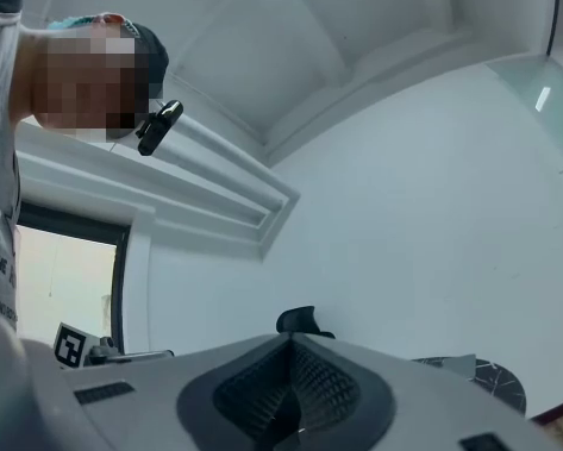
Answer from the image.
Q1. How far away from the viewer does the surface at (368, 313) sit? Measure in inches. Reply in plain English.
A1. From the viewpoint of this photo, the surface at (368, 313) is 36.2 inches away.

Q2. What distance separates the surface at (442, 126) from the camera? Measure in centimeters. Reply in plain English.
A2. The surface at (442, 126) has a depth from the camera of 87.6 centimeters.

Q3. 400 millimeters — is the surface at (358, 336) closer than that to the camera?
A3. No.

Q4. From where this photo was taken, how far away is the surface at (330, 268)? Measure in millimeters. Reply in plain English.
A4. The depth of the surface at (330, 268) is 1168 millimeters.

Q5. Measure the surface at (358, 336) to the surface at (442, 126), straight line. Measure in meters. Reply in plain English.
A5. The direct distance between the surface at (358, 336) and the surface at (442, 126) works out to 1.496 meters.

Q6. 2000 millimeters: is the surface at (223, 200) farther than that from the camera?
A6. No.

